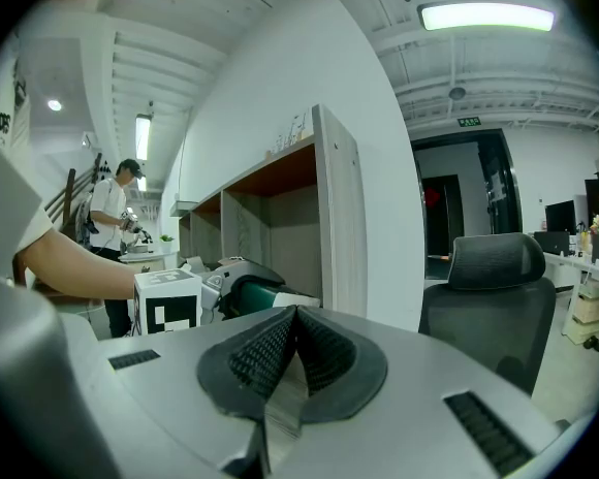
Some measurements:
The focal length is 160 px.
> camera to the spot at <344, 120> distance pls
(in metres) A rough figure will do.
Roughly 0.27 m
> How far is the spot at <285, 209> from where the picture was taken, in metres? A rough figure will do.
Roughly 0.38 m
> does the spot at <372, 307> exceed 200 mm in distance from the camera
Yes
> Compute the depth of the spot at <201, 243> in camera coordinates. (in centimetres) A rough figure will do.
Roughly 56 cm
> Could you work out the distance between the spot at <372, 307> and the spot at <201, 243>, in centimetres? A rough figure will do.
Roughly 61 cm
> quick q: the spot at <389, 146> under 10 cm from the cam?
No
